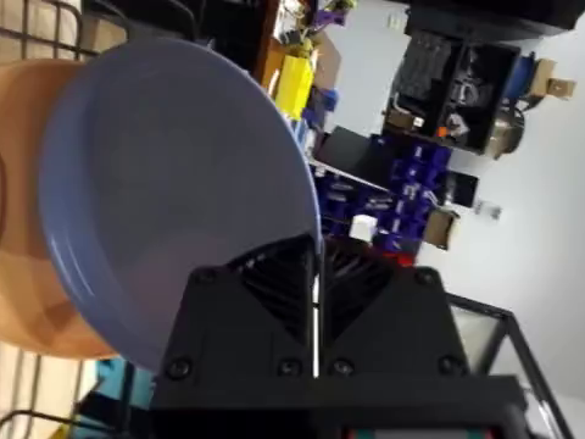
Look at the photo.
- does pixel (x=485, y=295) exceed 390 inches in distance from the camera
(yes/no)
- no
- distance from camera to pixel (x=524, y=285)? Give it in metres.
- approx. 4.000 metres
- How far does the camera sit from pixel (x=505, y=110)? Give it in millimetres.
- approx. 3467 millimetres
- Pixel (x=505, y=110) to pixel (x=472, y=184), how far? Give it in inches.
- approx. 25.9 inches
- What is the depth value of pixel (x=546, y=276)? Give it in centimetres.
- approx. 394.0 centimetres
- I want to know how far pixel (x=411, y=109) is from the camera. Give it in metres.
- approx. 3.545 metres
